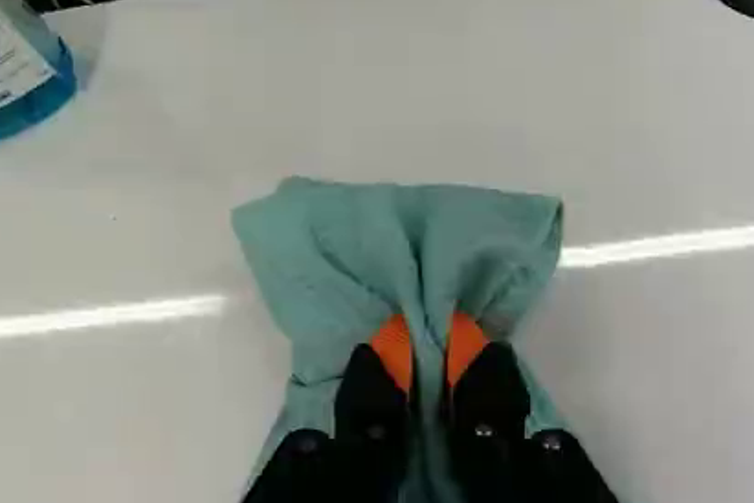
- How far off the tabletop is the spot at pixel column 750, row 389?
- Relative to the tabletop, the height of the spot at pixel column 750, row 389 is 0.0 cm.
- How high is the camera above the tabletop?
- The camera is 21.8 cm above the tabletop.
